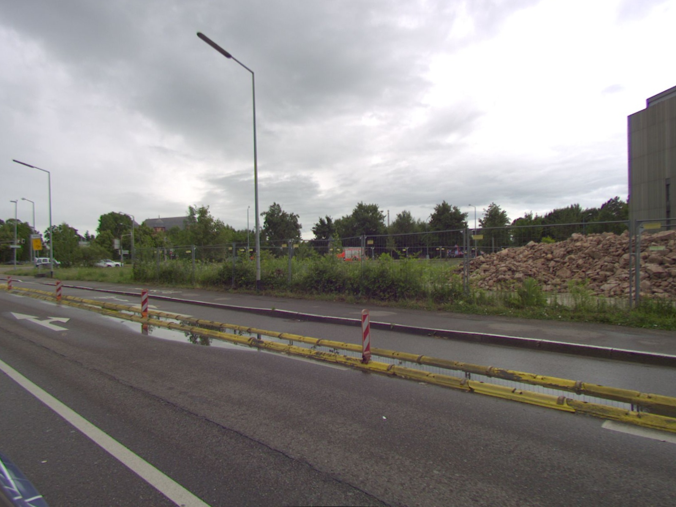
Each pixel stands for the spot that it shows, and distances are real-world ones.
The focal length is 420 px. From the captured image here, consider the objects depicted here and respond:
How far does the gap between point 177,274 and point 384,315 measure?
14570 millimetres

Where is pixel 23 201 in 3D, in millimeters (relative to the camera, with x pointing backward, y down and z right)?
(-60511, -7293, -45557)

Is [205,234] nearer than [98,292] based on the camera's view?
No

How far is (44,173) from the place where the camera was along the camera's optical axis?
109 feet

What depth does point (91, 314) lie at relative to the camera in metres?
12.2

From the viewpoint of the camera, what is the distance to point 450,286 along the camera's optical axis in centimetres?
1101

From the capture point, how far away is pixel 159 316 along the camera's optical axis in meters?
11.2

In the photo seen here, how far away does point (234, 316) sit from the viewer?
38.2 ft

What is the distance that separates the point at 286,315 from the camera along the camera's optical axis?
443 inches

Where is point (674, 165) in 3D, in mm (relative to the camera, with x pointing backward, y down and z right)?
(-62683, -12655, 49633)

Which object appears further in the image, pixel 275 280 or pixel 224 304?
pixel 275 280

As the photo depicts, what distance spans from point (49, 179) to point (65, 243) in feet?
84.0

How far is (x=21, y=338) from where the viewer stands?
8212mm

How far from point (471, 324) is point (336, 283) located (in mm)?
5909

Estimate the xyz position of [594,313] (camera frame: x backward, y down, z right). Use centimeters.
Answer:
(-858, 117, 518)

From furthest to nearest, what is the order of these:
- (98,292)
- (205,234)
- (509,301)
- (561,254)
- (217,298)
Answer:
(205,234), (98,292), (561,254), (217,298), (509,301)

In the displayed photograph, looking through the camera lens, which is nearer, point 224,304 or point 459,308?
point 459,308

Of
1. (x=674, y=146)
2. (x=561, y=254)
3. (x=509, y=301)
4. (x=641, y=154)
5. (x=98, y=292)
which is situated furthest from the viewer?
(x=641, y=154)

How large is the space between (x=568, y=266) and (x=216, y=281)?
14567 millimetres

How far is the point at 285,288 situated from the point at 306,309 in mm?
3756

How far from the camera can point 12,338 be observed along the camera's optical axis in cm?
822

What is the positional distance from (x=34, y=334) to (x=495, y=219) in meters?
75.6

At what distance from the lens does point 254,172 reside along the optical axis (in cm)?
1587
